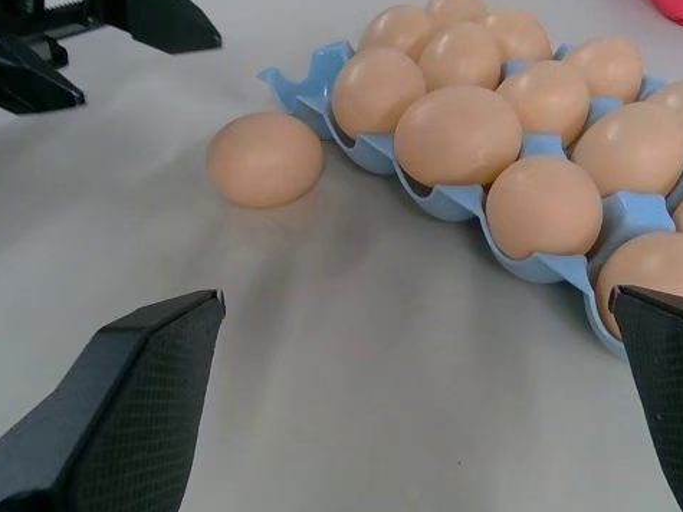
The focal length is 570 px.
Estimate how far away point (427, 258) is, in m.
0.24
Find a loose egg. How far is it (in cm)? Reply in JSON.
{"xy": [266, 158], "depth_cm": 24.2}
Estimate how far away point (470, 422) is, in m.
0.18
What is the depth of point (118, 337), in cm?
7.4
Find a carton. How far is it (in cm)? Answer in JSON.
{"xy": [317, 74], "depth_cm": 30.8}
